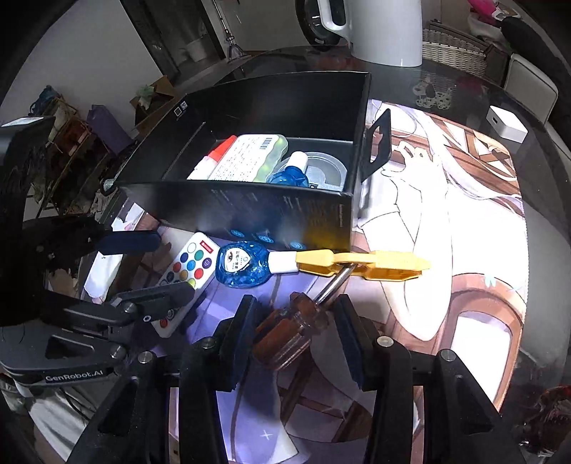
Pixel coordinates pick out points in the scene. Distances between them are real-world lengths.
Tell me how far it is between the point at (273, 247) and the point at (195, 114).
It's about 170 millimeters.

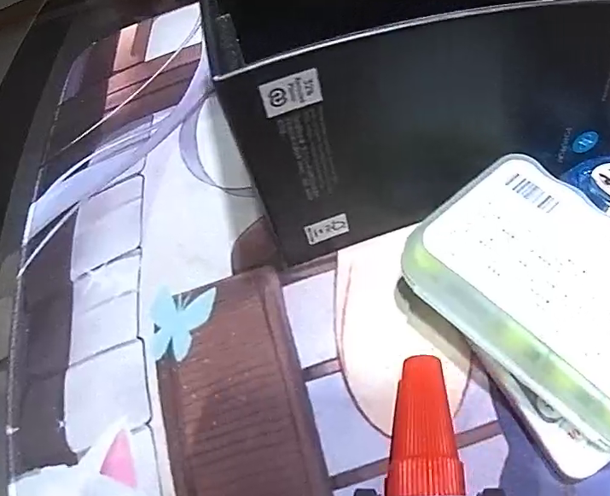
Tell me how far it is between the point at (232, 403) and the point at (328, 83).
It's about 89 millimeters.

